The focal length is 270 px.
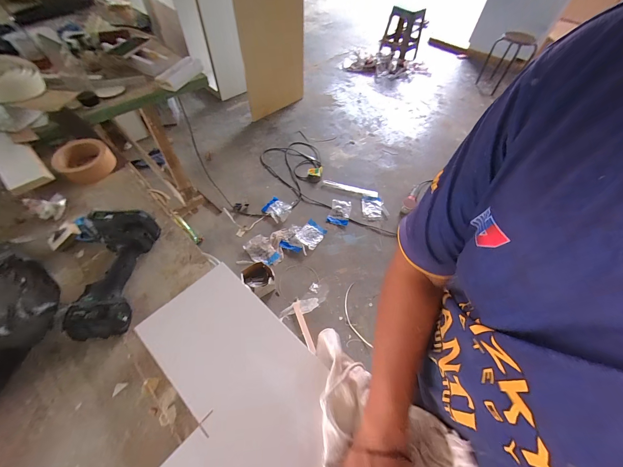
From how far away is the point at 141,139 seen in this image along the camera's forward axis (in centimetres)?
184.6

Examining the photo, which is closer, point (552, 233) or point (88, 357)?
point (552, 233)

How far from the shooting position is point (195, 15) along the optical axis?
193.7cm

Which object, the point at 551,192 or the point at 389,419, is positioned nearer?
the point at 551,192

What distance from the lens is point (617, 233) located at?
14.4 centimetres

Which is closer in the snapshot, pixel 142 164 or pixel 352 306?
pixel 352 306

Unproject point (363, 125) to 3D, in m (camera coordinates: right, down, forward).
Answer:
(0.458, -0.946, 2.327)

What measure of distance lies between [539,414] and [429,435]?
0.24 m

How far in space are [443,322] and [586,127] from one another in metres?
0.25

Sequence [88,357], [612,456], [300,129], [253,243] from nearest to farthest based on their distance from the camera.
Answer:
[612,456]
[88,357]
[253,243]
[300,129]

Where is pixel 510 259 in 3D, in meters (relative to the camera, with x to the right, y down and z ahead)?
(0.146, 0.019, 0.195)

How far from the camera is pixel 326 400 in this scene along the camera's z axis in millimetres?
377

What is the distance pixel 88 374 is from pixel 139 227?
0.26 meters

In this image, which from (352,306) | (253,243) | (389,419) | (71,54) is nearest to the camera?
(389,419)

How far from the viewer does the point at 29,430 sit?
1.310 feet

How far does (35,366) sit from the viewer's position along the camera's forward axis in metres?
0.44

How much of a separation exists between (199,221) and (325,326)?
97.5cm

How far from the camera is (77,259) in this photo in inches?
22.04

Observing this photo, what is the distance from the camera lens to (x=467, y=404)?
275 millimetres

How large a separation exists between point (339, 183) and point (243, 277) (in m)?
0.95

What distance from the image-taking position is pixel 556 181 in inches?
6.83

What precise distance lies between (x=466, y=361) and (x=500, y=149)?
0.22 m

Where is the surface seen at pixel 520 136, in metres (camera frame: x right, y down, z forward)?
(0.157, -0.073, 0.199)
